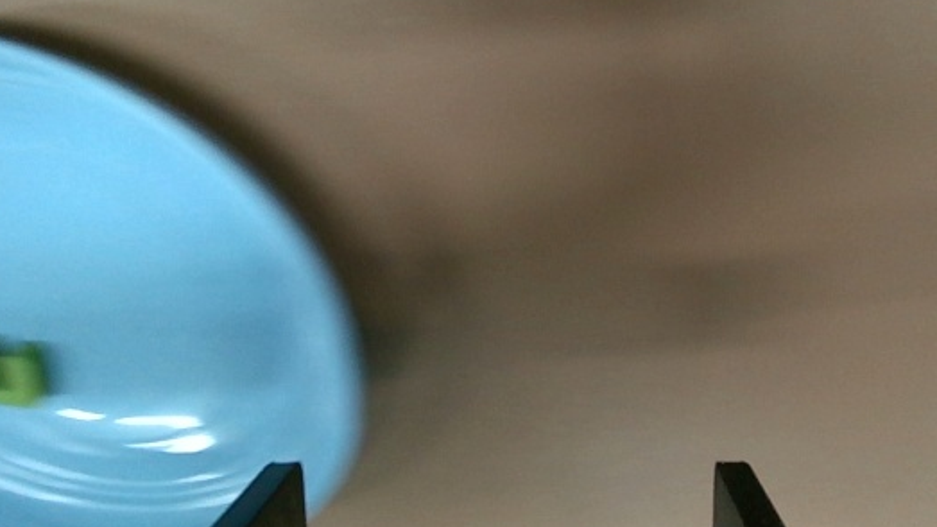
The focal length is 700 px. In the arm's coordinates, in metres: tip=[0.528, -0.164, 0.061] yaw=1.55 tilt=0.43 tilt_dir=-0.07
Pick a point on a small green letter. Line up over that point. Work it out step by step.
Small green letter: pixel (8, 368)
Where the gripper would land: (527, 304)
Error right in the image ≈ -0.170 m
Error up in the image ≈ -0.017 m
Image right, in the arm's axes = (cos(yaw), sin(yaw)) = (cos(1.55), sin(1.55)) = (0.021, 1.000)
Image up, in the arm's axes = (-sin(yaw), cos(yaw)) = (-1.000, 0.021)
Move = error right × image right + error up × image up = -0.170 × (0.021, 1.000) + (-0.017) × (-1.000, 0.021) = (0.013, -0.170) m
Target = tip + move = (0.528, -0.164) + (0.013, -0.170) = (0.541, -0.334) m
Distance to move = √(0.013² + (-0.170)²) = 0.170 m
Lined up before the move (within 0.02 m)? 0.170 ≥ 0.02, so no
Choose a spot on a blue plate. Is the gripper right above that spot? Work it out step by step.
Blue plate: pixel (138, 312)
Where the gripper would land: (527, 304)
Error right in the image ≈ -0.123 m
Error up in the image ≈ 0.002 m
Image right, in the arm's axes = (cos(yaw), sin(yaw)) = (cos(1.55), sin(1.55)) = (0.021, 1.000)
Image up, in the arm's axes = (-sin(yaw), cos(yaw)) = (-1.000, 0.021)
Move = error right × image right + error up × image up = -0.123 × (0.021, 1.000) + 0.002 × (-1.000, 0.021) = (-0.005, -0.123) m
Target = tip + move = (0.528, -0.164) + (-0.005, -0.123) = (0.523, -0.287) m
Distance to move = √((-0.005)² + (-0.123)²) = 0.123 m
Lined up (within 0.02 m)? 0.123 ≥ 0.02, so no
